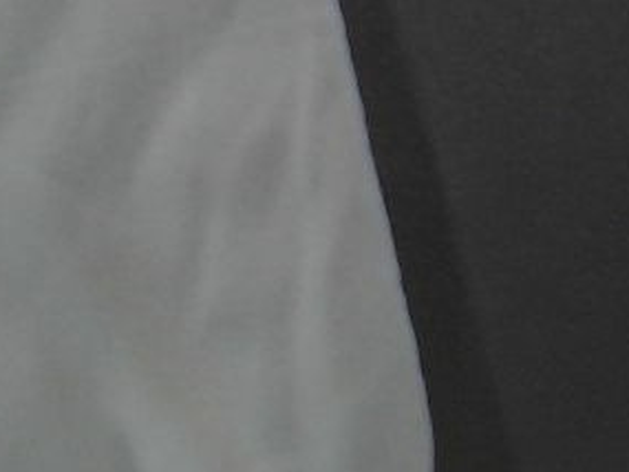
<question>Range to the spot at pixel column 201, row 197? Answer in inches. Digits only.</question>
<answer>5.8</answer>
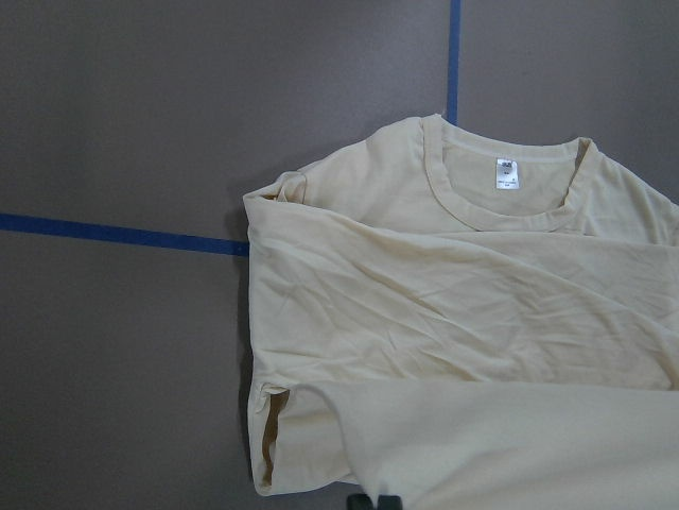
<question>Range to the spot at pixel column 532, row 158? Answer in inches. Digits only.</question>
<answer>17.1</answer>
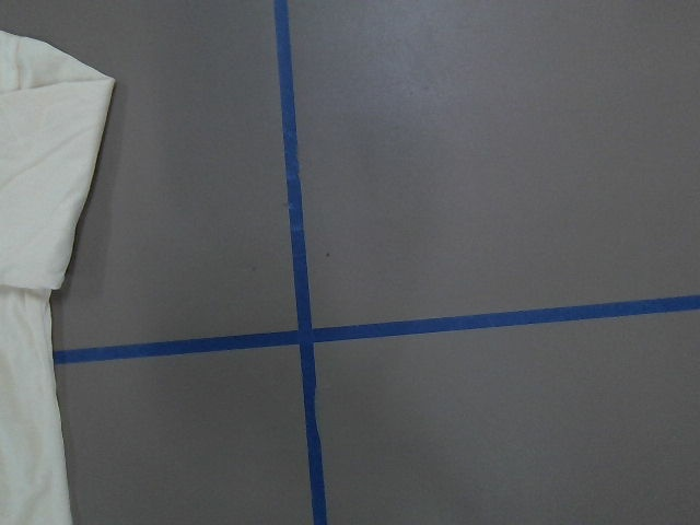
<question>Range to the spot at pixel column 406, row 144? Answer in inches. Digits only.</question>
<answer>14.3</answer>
